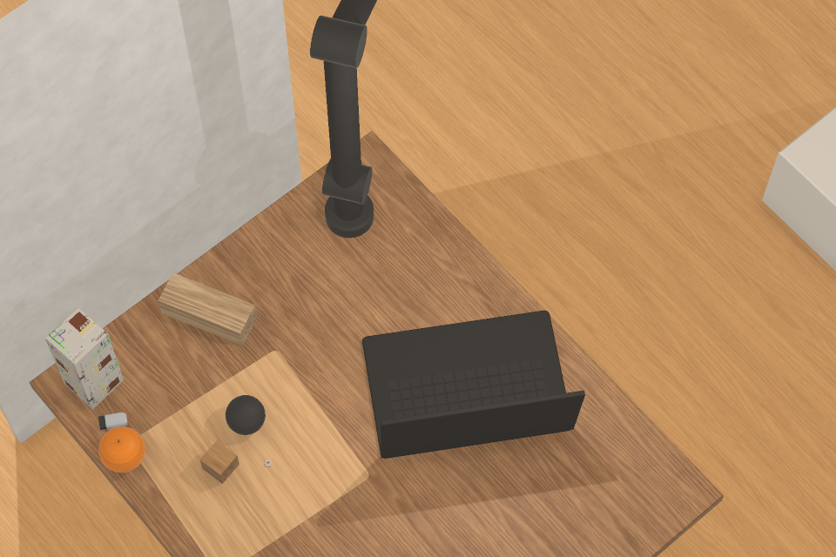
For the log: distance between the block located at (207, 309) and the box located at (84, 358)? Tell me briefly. Approximately 0.27 m.
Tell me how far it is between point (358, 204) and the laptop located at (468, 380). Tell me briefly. Looks like 0.36 m.
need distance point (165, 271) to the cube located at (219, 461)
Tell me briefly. I'd say 0.88 m.
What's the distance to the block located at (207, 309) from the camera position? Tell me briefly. Around 3.35 m.
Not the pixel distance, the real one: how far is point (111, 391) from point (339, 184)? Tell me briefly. Straight line: 0.52 m.
